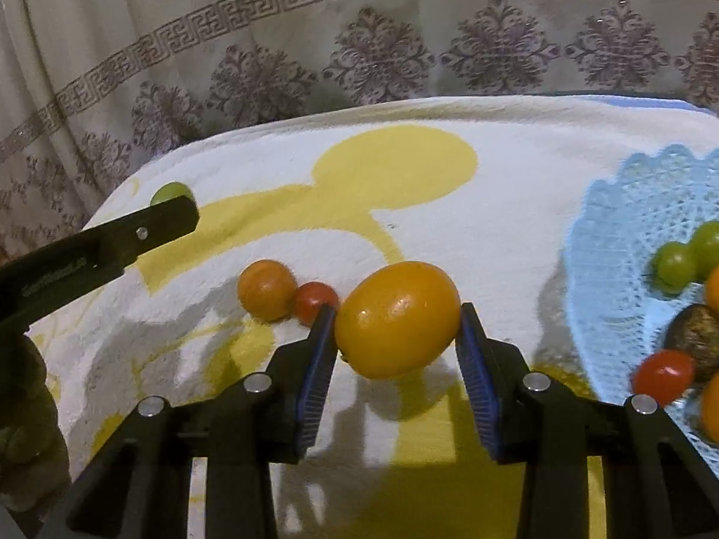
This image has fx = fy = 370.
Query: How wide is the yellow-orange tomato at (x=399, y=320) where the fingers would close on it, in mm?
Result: 40 mm
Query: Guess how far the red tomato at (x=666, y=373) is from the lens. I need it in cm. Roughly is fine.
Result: 11 cm
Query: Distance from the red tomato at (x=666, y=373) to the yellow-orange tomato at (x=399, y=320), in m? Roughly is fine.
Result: 0.12 m
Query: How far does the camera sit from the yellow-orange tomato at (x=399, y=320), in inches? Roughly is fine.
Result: 4 in
